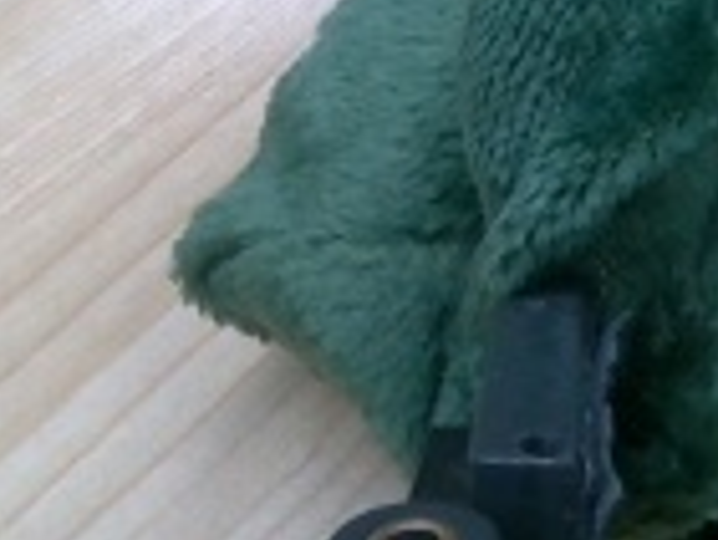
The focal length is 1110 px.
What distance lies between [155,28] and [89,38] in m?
0.012

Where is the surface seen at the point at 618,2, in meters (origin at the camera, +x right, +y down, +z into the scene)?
(0.021, -0.022, 0.087)

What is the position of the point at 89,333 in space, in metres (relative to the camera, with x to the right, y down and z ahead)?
(-0.040, 0.010, 0.179)

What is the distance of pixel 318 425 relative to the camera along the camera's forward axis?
0.163 metres

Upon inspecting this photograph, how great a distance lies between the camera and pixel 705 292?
0.092 metres

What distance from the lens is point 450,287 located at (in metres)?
0.101

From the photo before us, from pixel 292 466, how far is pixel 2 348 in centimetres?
5.1

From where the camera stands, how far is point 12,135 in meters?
0.204

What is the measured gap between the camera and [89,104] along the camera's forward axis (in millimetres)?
204

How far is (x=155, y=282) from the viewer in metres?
0.182

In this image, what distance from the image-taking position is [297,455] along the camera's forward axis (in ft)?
0.529

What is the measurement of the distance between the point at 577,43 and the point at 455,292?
2.5 centimetres

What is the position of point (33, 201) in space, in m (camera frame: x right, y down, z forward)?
(-0.052, -0.011, 0.195)

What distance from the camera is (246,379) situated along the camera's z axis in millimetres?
169

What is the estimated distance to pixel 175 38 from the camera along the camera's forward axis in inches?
8.22

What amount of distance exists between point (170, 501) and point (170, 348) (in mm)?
24
